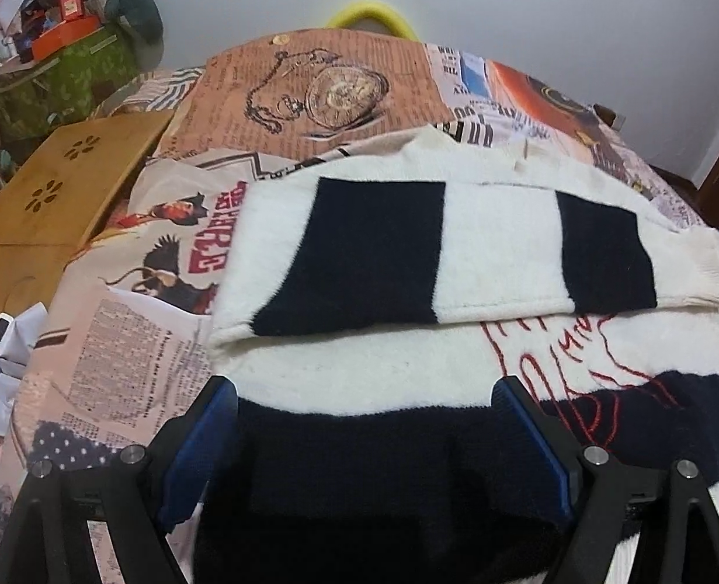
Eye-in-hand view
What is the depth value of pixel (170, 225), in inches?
It's 11.9in away.

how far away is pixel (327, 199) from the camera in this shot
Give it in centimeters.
27.0cm from the camera.

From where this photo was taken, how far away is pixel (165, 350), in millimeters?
Close to 203mm.

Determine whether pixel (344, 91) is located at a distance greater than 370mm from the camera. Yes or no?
Yes.

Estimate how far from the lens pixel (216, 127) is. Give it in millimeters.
Approximately 424mm.

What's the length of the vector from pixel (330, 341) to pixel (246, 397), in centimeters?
~5.7cm

